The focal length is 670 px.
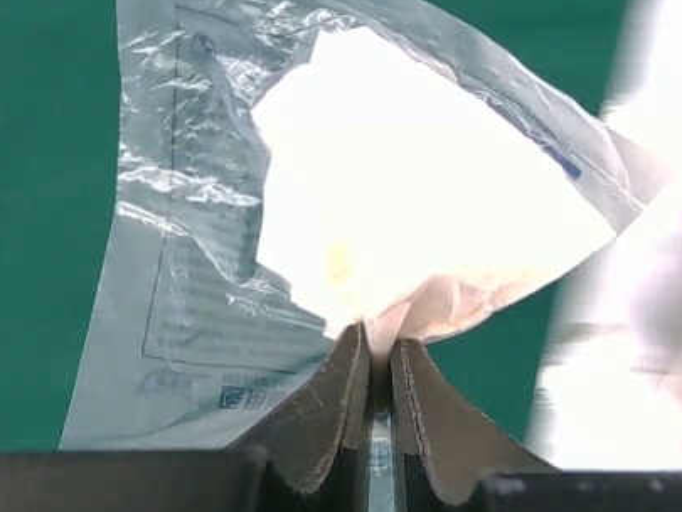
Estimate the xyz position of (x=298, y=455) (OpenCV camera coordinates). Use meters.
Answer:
(-0.005, 0.023, 0.078)

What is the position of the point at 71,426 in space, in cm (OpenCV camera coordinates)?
(-10.2, 6.5, 25.7)

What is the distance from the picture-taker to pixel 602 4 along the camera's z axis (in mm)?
204

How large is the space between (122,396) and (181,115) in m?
0.10

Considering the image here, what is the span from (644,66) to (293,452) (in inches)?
7.25

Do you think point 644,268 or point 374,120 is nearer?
point 374,120

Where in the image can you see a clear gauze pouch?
(324,209)

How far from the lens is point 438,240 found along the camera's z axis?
138 millimetres

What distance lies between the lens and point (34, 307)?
251 mm

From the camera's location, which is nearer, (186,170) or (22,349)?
(186,170)

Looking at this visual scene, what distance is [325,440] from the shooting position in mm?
84

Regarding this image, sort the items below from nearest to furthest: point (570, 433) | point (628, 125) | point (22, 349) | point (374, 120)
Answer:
point (374, 120) → point (628, 125) → point (570, 433) → point (22, 349)

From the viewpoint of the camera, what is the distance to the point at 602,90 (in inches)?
8.22

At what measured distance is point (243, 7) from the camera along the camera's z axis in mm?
216

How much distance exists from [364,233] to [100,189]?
0.443 feet

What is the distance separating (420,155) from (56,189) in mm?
157

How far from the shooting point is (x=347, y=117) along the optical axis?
0.14 m

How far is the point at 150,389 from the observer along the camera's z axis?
0.24m
